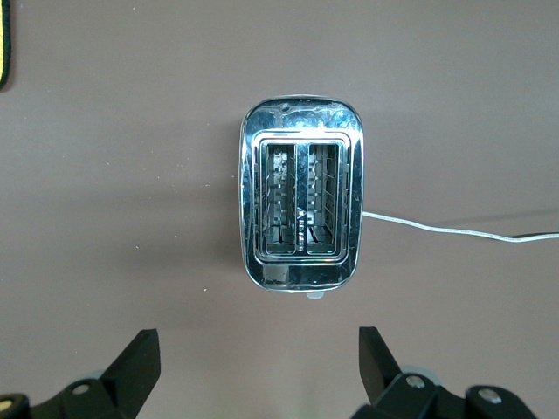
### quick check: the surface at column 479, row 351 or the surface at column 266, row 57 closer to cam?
The surface at column 266, row 57.

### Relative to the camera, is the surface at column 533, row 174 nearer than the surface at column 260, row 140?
No.

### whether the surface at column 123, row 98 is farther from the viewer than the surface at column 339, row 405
No.

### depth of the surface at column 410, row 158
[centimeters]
58.6 cm.

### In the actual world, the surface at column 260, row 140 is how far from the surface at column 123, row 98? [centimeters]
30.5 cm.

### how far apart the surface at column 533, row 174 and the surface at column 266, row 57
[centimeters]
50.8 cm.

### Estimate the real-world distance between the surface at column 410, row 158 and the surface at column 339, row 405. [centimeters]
50.8 cm.

